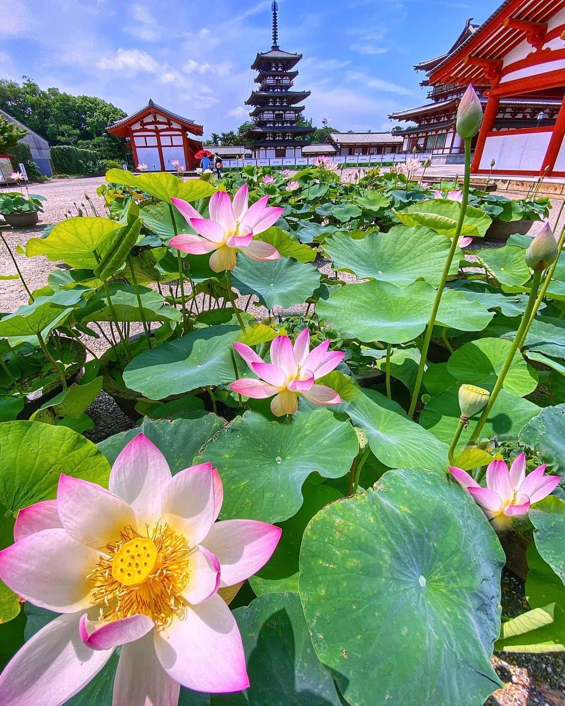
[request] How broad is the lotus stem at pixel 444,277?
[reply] 0.9 cm
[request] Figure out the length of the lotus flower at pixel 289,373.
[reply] 22.4 cm
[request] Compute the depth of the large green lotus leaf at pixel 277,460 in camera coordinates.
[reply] 87.5 cm
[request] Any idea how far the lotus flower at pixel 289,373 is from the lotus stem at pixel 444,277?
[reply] 36.3 cm
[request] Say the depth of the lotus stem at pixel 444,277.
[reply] 86.8 cm
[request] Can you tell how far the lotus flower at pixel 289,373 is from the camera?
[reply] 88.2 cm
